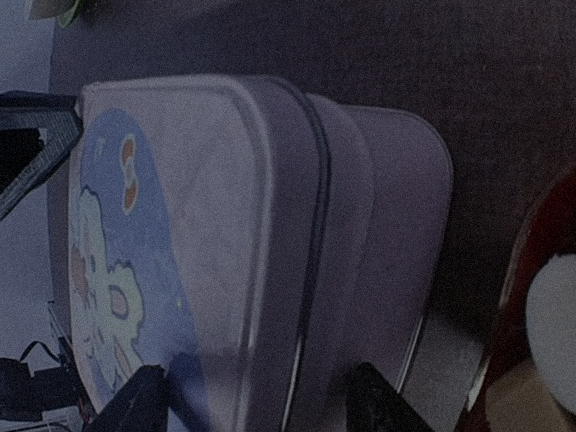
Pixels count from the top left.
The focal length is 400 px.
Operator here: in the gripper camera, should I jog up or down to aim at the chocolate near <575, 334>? Needs to go up.
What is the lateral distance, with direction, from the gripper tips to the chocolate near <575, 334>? About 6.8 cm right, I think.
